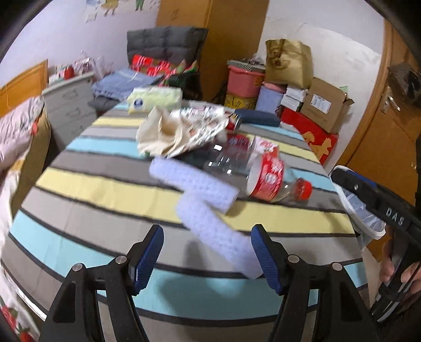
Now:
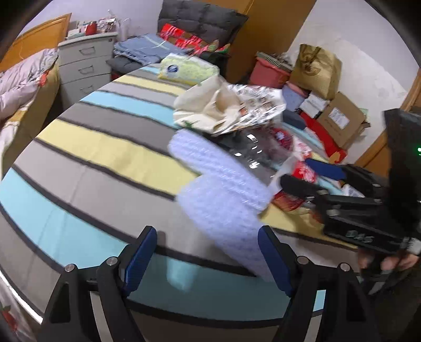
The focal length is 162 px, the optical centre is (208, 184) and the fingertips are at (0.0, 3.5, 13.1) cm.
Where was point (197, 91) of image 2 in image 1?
[147, 123]
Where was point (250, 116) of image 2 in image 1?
[198, 135]
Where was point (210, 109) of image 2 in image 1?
[161, 136]
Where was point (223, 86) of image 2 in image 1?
[163, 115]
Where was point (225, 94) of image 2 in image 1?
[168, 121]
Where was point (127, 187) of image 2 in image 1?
[103, 214]
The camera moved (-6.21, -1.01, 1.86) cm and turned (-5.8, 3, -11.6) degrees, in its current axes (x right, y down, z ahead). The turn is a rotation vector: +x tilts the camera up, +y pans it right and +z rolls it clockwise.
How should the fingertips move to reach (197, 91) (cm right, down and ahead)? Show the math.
Same point in image 1: (147, 123)
Lens distortion: too large to triangulate
Depth by eye ~ 17.1 cm
Right of the camera ~ -1.4 cm
Down from the camera ~ -11.2 cm
Offset = (right, down, depth) - fingertips = (-1.4, -11.2, 17.1) - (0.0, 3.5, 13.1) = (-1.4, -14.7, 4.0) cm
Would closing now pinch that exact spot? no
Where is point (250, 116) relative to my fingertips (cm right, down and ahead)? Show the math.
Same point in image 1: (198, 135)
Lens distortion: too large to triangulate
Depth by eye ~ 17.1 cm
Right of the camera ~ 4.8 cm
Down from the camera ~ -7.9 cm
Offset = (right, down, depth) - fingertips = (4.8, -7.9, 17.1) - (0.0, 3.5, 13.1) = (4.8, -11.4, 4.0) cm
Would closing now pinch that exact spot? no
